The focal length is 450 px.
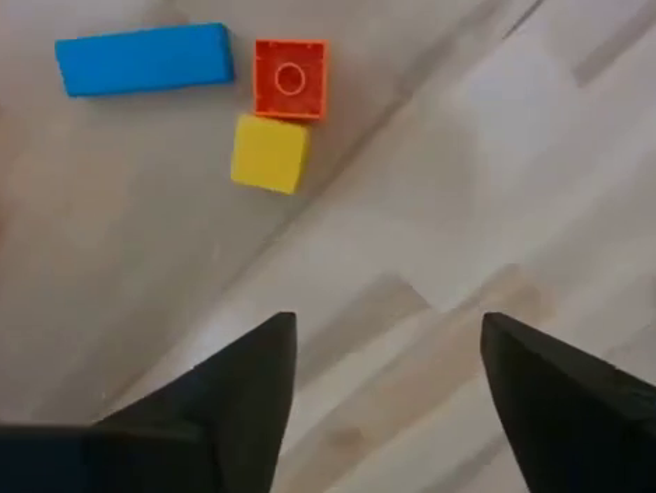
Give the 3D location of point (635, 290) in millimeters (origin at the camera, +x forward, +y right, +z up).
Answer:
(242, 172, -25)

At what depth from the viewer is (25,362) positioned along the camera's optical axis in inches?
11.00

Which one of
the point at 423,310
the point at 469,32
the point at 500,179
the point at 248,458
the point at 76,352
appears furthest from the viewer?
the point at 76,352

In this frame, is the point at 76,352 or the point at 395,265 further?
the point at 76,352

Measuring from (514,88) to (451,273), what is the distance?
9.8 centimetres

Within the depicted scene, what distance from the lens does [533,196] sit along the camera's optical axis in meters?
0.23

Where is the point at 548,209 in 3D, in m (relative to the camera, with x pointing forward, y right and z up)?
(0.231, 0.115, 0.019)

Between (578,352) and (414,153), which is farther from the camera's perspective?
(414,153)

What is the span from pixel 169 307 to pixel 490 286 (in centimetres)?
18.1

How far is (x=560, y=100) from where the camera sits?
0.700 feet

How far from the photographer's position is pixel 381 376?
0.27m

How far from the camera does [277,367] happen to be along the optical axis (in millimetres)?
88

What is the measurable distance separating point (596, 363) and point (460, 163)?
0.17 metres

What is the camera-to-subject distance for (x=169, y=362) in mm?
274

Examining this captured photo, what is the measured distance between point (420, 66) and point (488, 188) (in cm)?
6.9

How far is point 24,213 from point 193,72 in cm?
12.6

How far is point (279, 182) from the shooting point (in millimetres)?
203

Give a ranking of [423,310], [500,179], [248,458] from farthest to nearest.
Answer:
[423,310], [500,179], [248,458]

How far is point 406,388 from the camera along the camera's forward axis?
0.27m

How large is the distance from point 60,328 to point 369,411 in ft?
0.62

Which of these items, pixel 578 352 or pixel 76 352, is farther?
pixel 76 352

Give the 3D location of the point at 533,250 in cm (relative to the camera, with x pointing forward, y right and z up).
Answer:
(23.8, 11.1, -0.2)

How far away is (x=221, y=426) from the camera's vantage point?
6.3 cm
